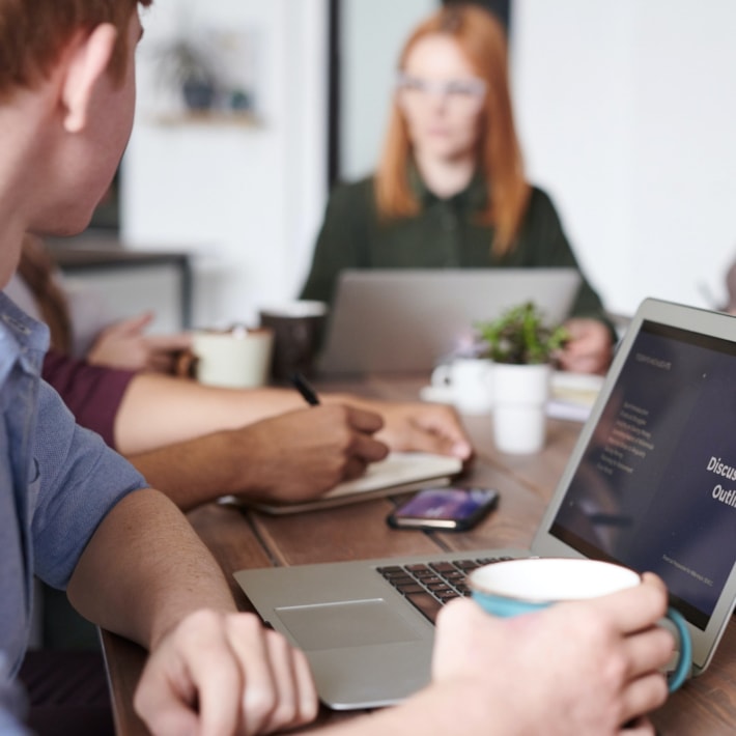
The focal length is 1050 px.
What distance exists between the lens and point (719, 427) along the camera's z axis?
0.72 meters

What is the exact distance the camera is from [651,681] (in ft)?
1.80

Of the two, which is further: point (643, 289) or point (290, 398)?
point (643, 289)

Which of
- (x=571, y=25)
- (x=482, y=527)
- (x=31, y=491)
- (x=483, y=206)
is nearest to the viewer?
(x=31, y=491)

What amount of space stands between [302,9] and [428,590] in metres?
4.68

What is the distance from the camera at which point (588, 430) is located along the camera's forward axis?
89 centimetres

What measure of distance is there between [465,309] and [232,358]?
17.0 inches

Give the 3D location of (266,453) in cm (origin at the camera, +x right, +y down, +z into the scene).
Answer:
(-10, 9, 106)

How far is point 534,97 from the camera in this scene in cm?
466

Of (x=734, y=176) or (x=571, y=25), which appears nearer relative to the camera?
(x=734, y=176)

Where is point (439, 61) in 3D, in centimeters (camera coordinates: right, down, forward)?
(18, -76, 260)

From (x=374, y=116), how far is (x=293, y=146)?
43cm

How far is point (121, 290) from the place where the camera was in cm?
471

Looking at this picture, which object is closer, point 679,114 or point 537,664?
point 537,664

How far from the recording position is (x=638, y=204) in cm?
433

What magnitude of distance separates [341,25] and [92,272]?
1931mm

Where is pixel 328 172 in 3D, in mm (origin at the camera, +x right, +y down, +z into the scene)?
(-201, -984, 5270)

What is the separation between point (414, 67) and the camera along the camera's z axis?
8.58 feet

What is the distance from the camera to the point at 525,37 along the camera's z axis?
4.66m

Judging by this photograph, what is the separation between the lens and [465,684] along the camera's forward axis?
527mm

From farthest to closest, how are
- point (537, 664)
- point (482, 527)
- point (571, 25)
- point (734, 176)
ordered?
point (571, 25), point (734, 176), point (482, 527), point (537, 664)

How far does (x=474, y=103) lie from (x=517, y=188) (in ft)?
0.77

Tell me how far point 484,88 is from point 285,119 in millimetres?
2640
